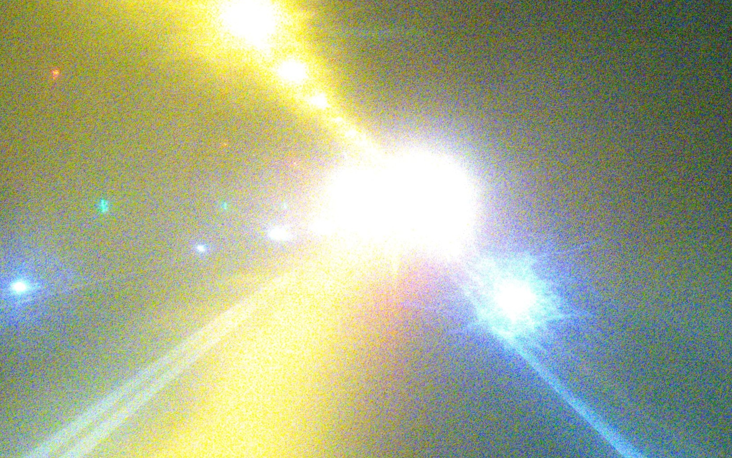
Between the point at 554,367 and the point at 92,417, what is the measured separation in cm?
546

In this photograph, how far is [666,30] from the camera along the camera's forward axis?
684 inches

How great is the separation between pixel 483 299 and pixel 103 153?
15094 mm

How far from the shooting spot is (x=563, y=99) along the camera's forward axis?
94.7 feet

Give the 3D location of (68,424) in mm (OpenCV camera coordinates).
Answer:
(-1969, 1280, 10233)

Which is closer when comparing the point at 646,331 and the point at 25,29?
the point at 646,331

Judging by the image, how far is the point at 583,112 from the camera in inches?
1028

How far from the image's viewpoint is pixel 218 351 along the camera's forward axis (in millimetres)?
16035

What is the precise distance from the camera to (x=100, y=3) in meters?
26.7

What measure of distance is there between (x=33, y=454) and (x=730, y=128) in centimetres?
834

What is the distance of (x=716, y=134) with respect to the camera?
15.4 metres

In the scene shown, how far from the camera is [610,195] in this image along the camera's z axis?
23145 mm

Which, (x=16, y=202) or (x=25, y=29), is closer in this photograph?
(x=25, y=29)

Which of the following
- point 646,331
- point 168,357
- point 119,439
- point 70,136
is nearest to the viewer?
point 119,439

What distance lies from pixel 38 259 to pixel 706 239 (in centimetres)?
1759

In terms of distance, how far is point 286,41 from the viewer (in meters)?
33.5

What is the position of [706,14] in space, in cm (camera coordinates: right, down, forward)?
(336, -210, 1529)

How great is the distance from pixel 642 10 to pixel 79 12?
466 inches

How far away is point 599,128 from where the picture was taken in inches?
966

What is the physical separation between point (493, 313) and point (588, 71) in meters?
4.72

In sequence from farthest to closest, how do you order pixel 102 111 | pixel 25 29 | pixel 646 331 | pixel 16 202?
pixel 102 111 → pixel 16 202 → pixel 25 29 → pixel 646 331

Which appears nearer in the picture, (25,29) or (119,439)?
(119,439)

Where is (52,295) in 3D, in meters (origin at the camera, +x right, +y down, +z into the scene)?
(-5.08, 1.06, 25.03)
